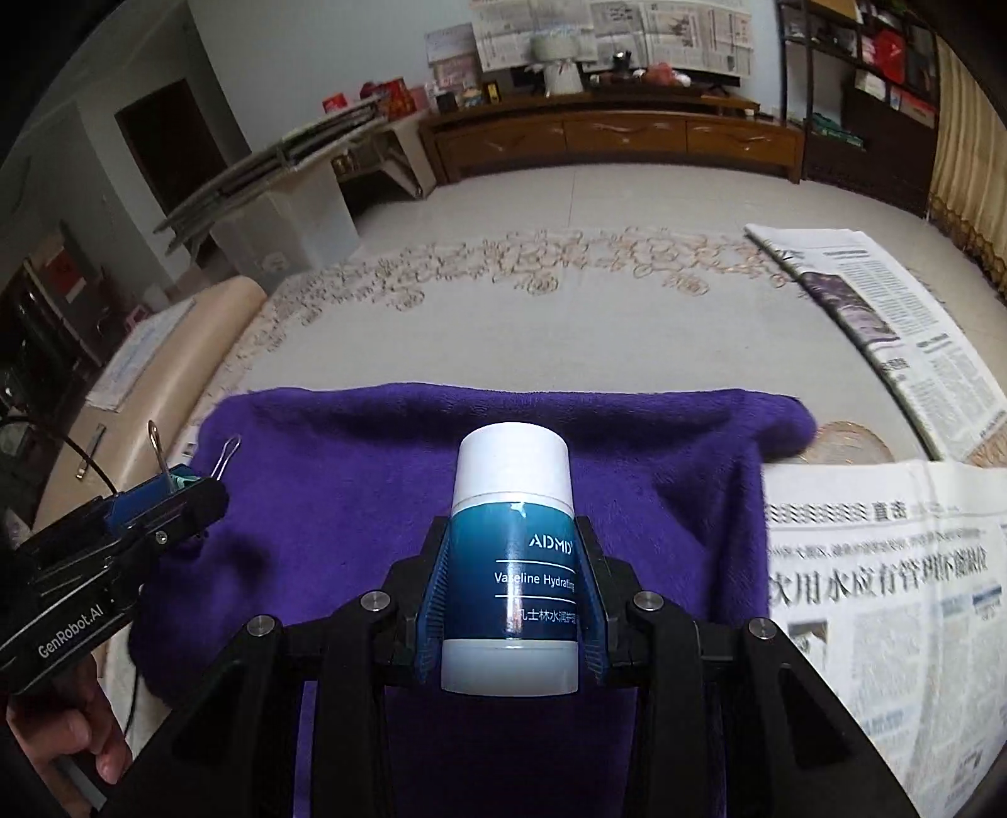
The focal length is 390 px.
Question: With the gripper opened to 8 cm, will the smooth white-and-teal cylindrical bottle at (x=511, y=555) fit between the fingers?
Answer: yes

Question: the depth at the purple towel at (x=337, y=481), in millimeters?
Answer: ~205 mm

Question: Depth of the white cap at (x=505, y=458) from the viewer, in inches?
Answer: ~4.4 in

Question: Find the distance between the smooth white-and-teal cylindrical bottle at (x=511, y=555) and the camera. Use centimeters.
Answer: ~9.4 cm

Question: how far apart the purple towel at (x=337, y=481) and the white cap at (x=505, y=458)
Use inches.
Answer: ~5.4 in

